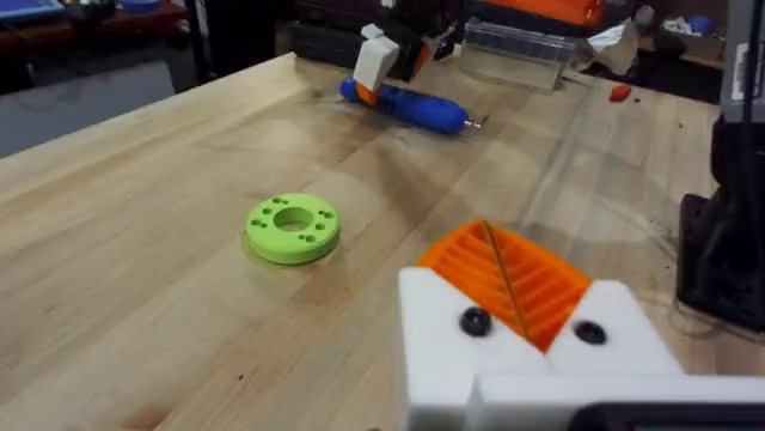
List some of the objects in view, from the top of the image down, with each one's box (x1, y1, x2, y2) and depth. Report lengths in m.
- clear plastic container: [464, 17, 588, 65]; 0.781 m
- blue electric screwdriver: [339, 78, 481, 134]; 0.609 m
- small red plastic piece: [608, 84, 632, 103]; 0.784 m
- green round disc: [246, 194, 339, 265]; 0.436 m

